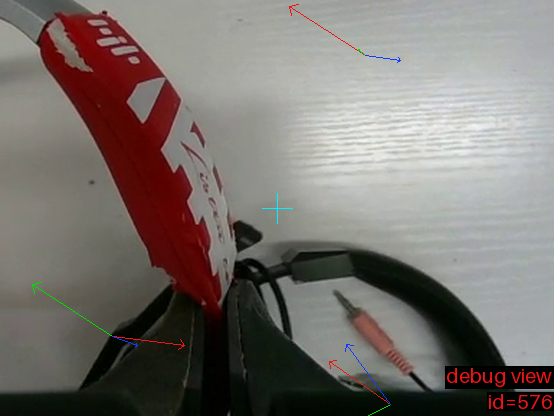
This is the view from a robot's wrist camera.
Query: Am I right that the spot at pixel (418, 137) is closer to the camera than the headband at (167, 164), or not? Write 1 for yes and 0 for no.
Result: 0
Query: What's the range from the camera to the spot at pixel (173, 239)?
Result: around 11.5 centimetres
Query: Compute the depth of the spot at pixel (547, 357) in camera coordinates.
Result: around 27.3 centimetres
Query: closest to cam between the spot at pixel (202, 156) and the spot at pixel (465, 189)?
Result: the spot at pixel (202, 156)
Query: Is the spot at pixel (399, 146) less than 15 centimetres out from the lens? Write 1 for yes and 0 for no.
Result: 0
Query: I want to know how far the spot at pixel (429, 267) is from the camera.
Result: around 26.7 centimetres
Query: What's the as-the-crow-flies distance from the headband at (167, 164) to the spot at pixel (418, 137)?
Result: around 17.4 centimetres
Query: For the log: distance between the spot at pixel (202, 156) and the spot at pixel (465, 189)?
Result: around 17.1 centimetres
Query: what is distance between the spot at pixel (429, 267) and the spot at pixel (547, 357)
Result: around 7.0 centimetres
